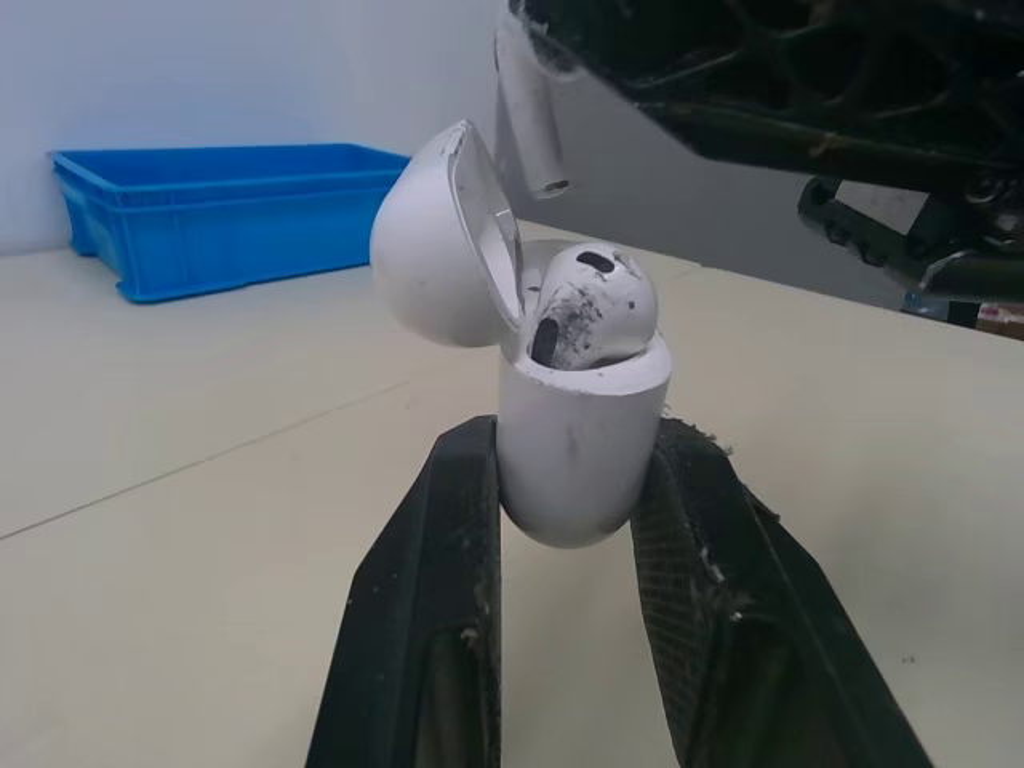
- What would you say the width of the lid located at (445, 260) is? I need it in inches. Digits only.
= 0.7
